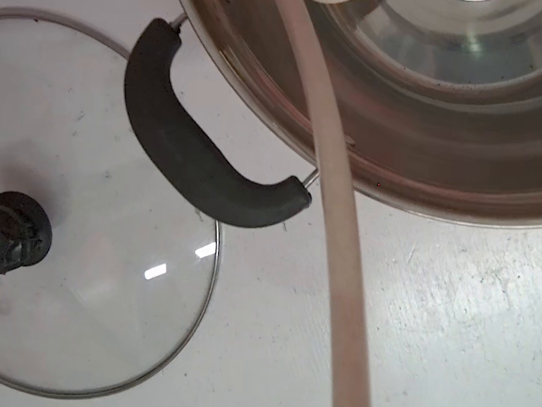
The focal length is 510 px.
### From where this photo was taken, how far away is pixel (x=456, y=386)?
33.2 cm.

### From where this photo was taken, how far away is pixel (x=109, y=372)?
39.6 cm.

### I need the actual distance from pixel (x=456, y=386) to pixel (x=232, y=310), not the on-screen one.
15.9 cm.

